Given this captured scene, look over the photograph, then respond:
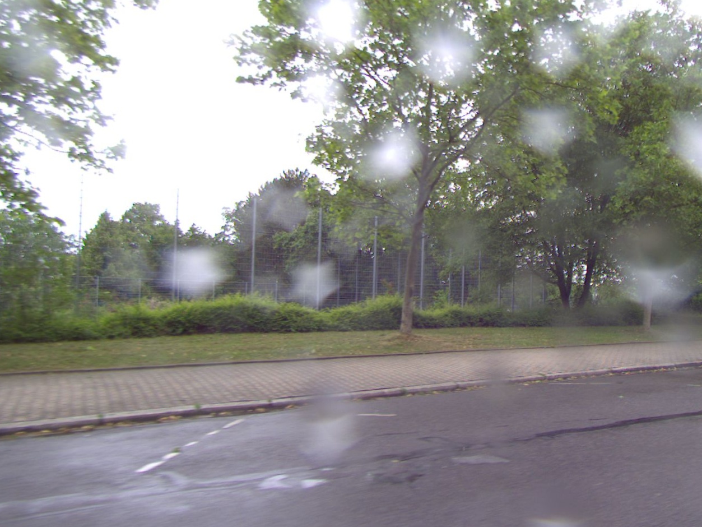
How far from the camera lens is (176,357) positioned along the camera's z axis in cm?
1069

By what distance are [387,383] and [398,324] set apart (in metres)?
8.51

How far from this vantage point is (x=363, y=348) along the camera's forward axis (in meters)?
12.4

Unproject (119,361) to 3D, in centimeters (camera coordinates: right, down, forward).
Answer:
(-402, 166, 1025)

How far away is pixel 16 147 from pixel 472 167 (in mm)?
12575

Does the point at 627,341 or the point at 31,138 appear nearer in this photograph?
the point at 31,138

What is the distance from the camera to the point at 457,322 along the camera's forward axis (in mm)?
18883

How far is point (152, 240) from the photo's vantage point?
46.7m

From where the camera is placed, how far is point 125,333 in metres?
13.5

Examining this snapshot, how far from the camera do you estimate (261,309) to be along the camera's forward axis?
621 inches

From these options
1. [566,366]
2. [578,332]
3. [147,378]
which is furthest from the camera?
[578,332]

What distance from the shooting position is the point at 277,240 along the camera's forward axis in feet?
159

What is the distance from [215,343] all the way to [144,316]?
313 centimetres

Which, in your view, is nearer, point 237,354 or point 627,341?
point 237,354

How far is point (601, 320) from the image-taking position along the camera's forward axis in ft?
69.3

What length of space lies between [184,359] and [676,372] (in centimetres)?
962

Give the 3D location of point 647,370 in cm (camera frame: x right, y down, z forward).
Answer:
(615, 212, 1073)

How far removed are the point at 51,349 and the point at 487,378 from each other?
8007 millimetres

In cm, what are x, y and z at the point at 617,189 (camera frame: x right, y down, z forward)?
(829, -222, 1640)

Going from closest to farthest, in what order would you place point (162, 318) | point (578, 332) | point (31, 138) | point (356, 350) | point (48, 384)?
1. point (48, 384)
2. point (356, 350)
3. point (31, 138)
4. point (162, 318)
5. point (578, 332)

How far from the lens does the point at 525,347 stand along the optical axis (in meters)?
13.5

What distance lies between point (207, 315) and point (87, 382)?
677cm

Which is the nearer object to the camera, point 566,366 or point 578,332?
point 566,366
